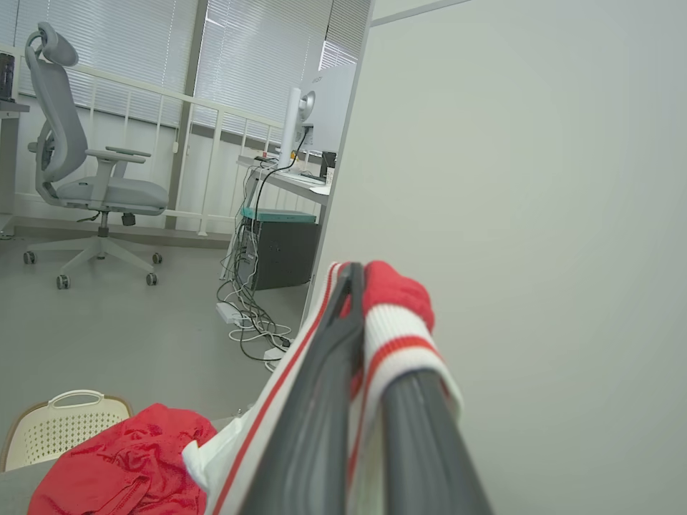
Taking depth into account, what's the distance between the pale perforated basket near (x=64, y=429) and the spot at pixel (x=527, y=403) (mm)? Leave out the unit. 1145
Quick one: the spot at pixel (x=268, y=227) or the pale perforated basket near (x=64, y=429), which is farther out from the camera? spot at pixel (x=268, y=227)
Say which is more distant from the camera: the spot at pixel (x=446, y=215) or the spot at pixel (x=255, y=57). spot at pixel (x=255, y=57)
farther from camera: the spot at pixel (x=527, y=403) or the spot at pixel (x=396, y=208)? spot at pixel (x=396, y=208)
